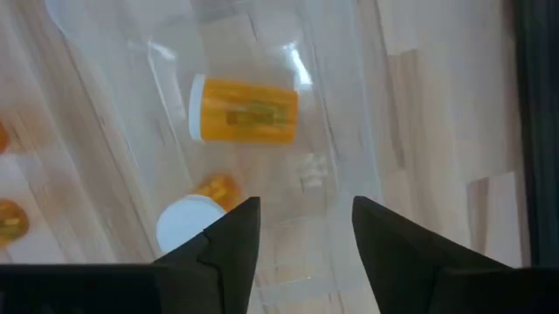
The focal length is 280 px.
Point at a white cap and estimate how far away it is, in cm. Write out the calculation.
Pixel: (189, 216)
Endpoints: (157, 237), (212, 200)
Apparent size = sqrt((212 - 157)^2 + (237 - 200)^2) = 66 px
Actual size ≈ 4.1 cm
Distance from the camera = focal length * actual size / apparent size = 280 * 4.1 / 66 = 17.4 cm
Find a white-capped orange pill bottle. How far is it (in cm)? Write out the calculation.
Pixel: (239, 112)
Endpoints: (188, 106), (297, 114)
Apparent size = sqrt((297 - 188)^2 + (114 - 106)^2) = 109 px
Actual size ≈ 6.9 cm
Distance from the camera = focal length * actual size / apparent size = 280 * 6.9 / 109 = 17.7 cm
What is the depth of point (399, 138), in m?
0.227
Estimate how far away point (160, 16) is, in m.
0.206
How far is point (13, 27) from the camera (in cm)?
20.7
